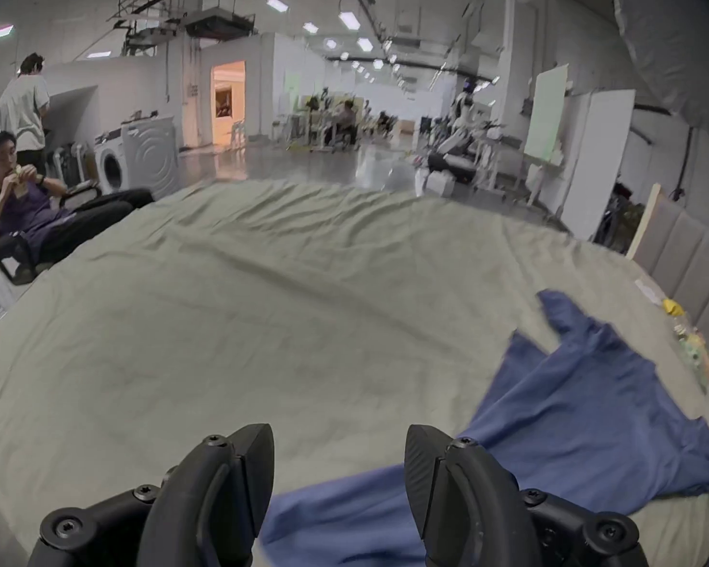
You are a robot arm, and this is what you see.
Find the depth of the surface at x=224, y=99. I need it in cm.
548.3 centimeters.
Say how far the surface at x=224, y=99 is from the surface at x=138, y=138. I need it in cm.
552.4 centimeters.
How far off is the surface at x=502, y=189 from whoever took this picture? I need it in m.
3.903 meters.
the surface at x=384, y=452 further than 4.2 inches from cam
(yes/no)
Yes.
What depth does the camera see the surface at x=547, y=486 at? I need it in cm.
17.7 centimeters.
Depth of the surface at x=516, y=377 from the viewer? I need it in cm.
29.8 centimeters.
